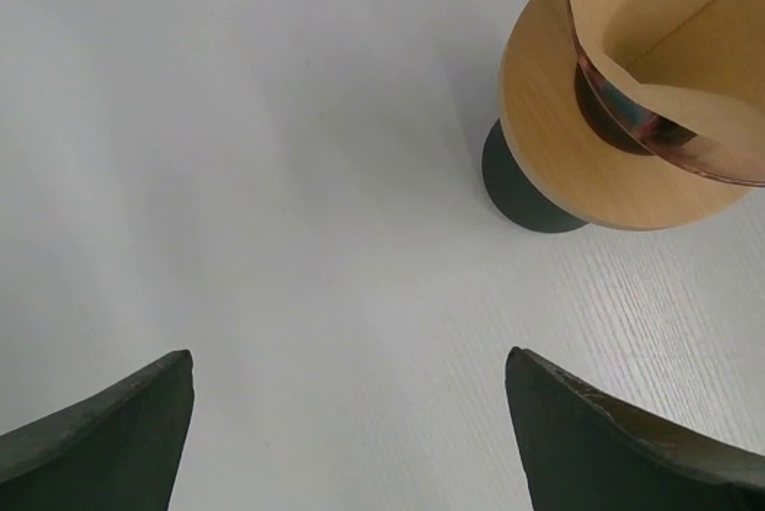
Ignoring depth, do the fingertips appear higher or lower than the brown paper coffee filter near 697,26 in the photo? Lower
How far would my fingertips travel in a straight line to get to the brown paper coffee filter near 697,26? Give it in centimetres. About 18.9 centimetres
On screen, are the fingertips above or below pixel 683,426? Above
